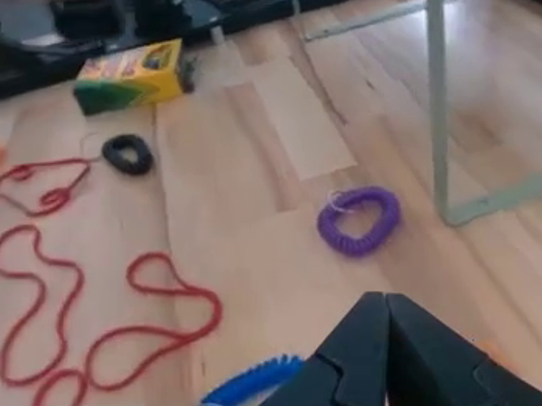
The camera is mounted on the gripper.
If the camera were level and pointing due south, would the yellow-and-green crayon box at (x=129, y=78) be toward the west or east?
east
The yellow-and-green crayon box at (x=129, y=78) sits toward which compass direction, west or east, if this photo was taken with the camera level and looking north?
west
